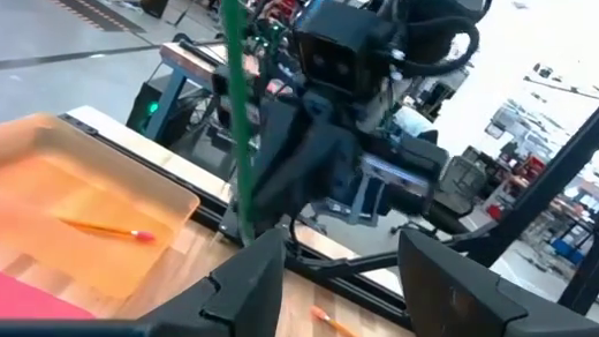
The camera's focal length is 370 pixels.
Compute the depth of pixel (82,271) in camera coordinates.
43.7cm
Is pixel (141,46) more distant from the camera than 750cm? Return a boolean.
False
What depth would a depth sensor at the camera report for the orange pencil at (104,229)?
50.3cm
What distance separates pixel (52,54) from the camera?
318.1cm
